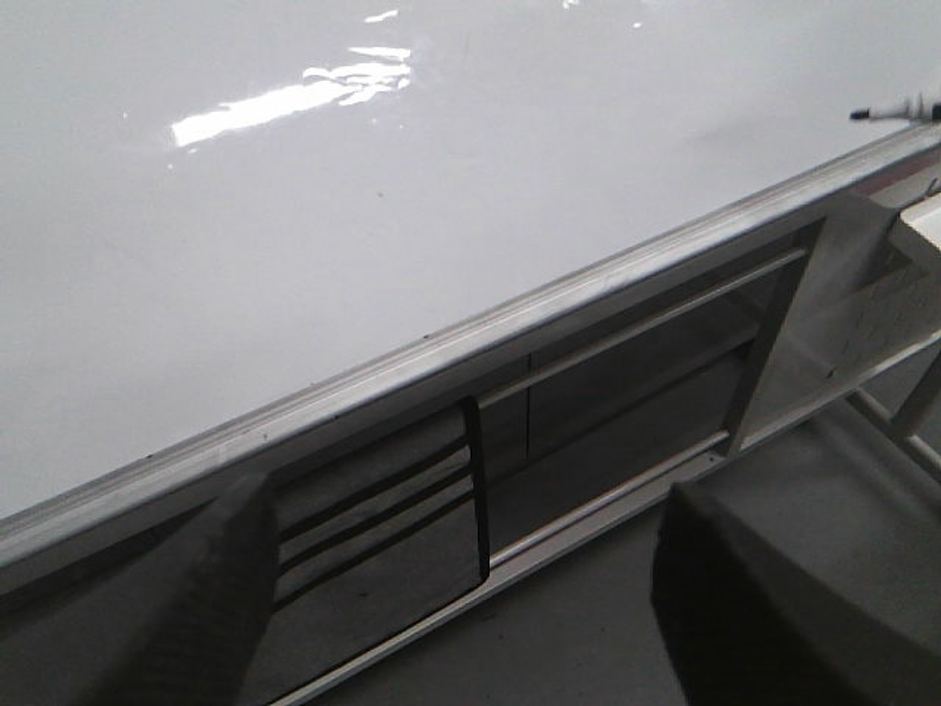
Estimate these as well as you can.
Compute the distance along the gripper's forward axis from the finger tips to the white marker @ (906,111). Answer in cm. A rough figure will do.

22 cm.

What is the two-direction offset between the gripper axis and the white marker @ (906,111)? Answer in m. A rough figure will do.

0.18 m right; 0.05 m up.

